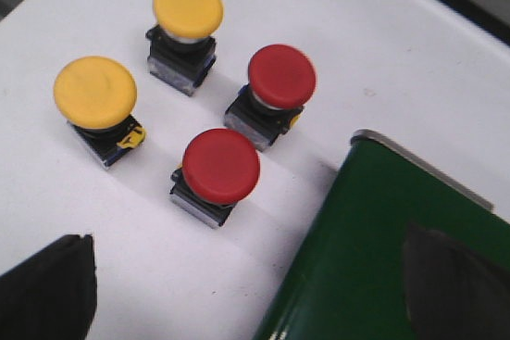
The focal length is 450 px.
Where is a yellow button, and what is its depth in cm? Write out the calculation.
Position in the image: (94, 87)
Edges: (54, 92), (136, 92)
Apparent size = 136 - 54 = 82 px
True size ≈ 3.8 cm
Depth = focal length · true size / apparent size = 450 · 3.8 / 82 = 20.9 cm
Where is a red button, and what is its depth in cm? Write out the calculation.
Position in the image: (220, 161)
Edges: (182, 166), (259, 166)
Apparent size = 259 - 182 = 77 px
True size ≈ 3.7 cm
Depth = focal length · true size / apparent size = 450 · 3.7 / 77 = 21.6 cm
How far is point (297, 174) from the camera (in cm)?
30.1
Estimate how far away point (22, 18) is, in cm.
29.9
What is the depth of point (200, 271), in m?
0.269
